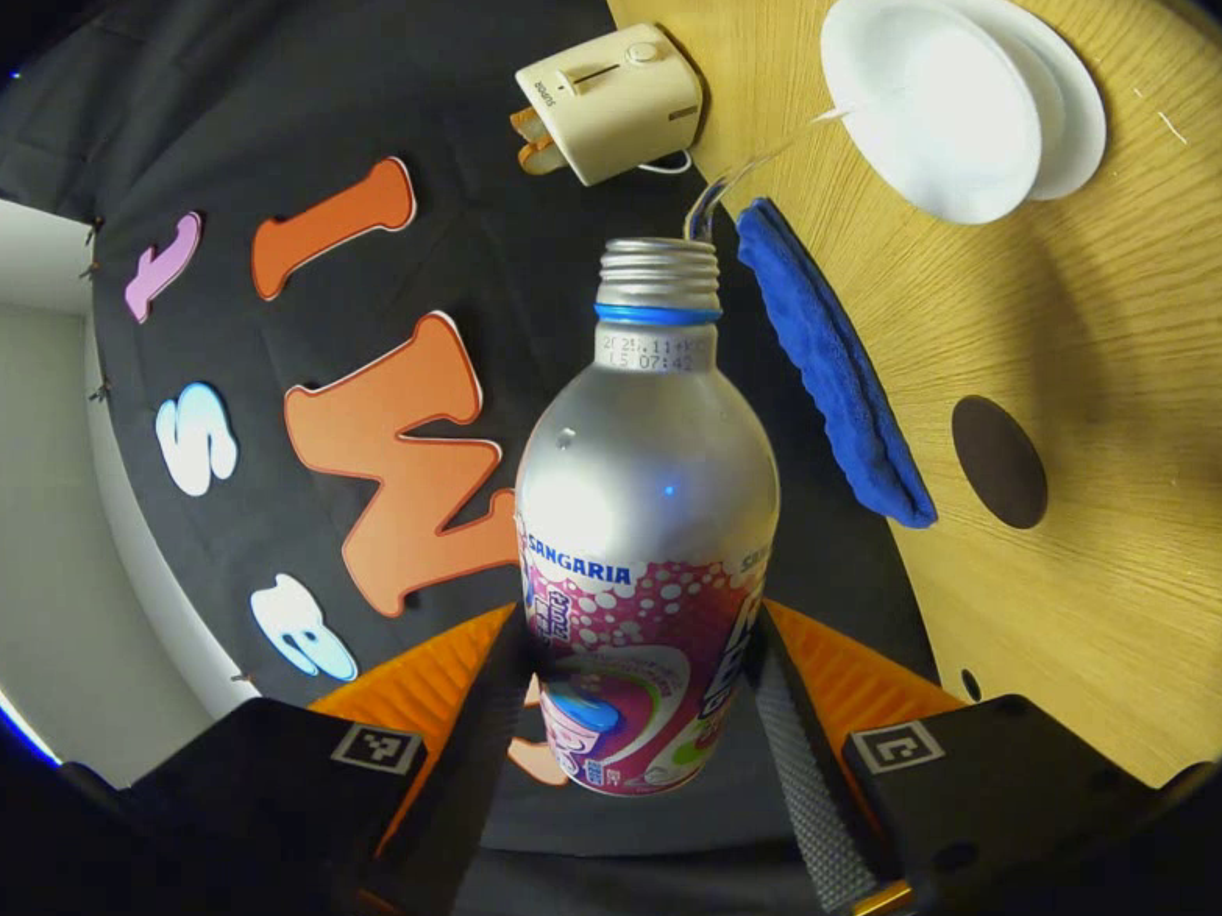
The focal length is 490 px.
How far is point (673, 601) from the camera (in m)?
0.095
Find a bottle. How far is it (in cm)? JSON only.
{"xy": [648, 495], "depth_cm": 9.2}
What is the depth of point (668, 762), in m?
0.112
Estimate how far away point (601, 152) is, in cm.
44.3
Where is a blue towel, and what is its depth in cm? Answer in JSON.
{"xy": [813, 326], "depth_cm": 39.0}
